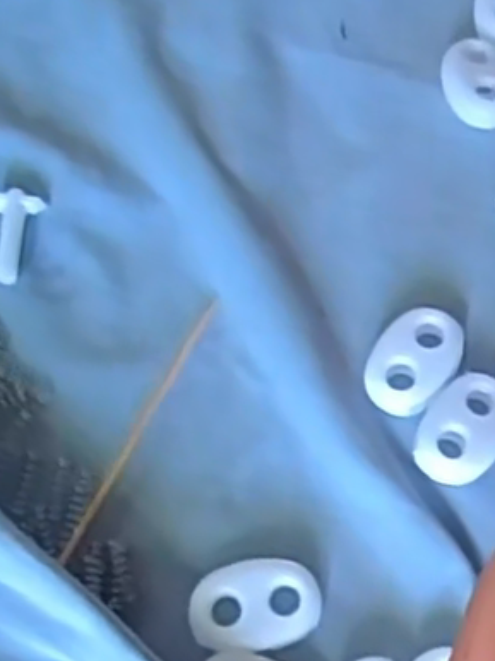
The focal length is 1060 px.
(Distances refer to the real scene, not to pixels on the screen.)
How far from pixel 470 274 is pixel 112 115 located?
0.265 feet

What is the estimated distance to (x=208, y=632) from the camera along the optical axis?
18.2 centimetres

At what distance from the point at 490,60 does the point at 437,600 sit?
110 mm

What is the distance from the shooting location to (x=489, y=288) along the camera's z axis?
0.676ft

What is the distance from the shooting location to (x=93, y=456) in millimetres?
198

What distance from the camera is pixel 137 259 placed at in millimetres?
213

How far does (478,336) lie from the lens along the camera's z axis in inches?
7.97

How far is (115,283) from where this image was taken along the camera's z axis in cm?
21.1

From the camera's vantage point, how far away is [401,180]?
21.8 centimetres

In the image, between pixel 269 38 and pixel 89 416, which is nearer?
pixel 89 416

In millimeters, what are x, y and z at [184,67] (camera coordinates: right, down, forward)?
(-13, -55, 224)

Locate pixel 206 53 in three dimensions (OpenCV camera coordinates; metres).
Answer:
(-0.009, -0.058, 0.225)

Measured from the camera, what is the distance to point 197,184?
213mm

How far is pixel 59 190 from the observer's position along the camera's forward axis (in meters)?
0.217

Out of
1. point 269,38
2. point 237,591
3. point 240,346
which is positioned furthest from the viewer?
point 269,38

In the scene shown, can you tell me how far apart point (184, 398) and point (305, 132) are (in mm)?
62

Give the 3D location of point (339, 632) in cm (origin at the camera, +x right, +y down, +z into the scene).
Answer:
(1.6, 5.3, 18.6)

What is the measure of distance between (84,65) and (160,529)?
101 mm

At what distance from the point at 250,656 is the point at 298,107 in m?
0.111

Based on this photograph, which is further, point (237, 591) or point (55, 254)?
point (55, 254)

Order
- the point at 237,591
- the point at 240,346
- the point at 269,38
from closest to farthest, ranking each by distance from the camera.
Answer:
the point at 237,591 → the point at 240,346 → the point at 269,38

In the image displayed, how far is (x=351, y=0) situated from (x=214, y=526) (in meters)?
0.118
